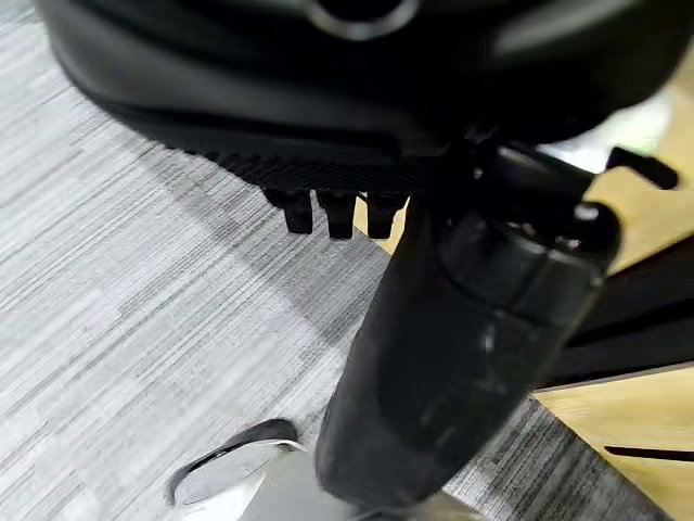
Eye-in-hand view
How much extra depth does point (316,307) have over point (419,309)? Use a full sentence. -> From the camera, point (316,307) is more distant than point (419,309) by 570 mm.
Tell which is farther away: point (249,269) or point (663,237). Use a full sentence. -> Comparing point (249,269) with point (663,237), the object at greater depth is point (249,269).
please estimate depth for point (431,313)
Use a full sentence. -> Point (431,313) sits 62 mm from the camera.
